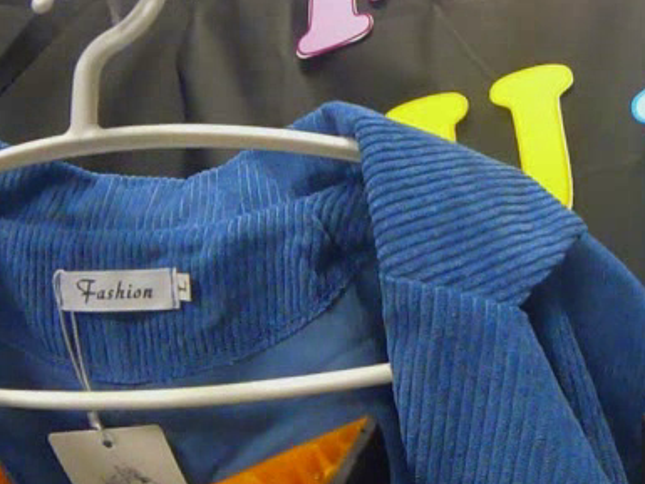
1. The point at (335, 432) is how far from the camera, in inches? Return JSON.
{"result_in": 5.9}
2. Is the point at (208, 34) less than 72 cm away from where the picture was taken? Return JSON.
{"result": false}
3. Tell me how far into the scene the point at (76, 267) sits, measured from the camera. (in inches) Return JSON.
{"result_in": 7.4}
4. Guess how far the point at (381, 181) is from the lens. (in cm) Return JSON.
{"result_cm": 14.6}
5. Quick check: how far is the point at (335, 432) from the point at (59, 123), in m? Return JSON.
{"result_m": 1.047}
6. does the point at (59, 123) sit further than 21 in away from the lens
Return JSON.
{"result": true}
